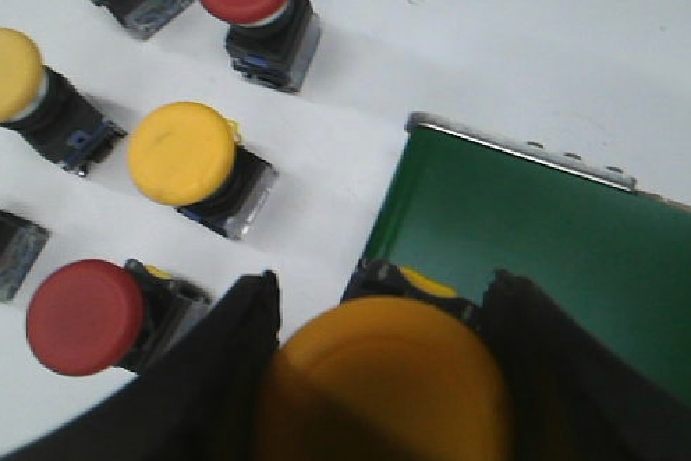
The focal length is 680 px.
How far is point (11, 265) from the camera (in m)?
0.30
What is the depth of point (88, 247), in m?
0.31
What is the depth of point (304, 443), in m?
0.10
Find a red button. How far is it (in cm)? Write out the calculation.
Position in the image: (85, 311)
Endpoints: (30, 344), (139, 290)
Apparent size = sqrt((139 - 30)^2 + (344 - 290)^2) = 122 px
True size ≈ 3.9 cm
Distance = focal length * true size / apparent size = 680 * 3.9 / 122 = 21.7 cm
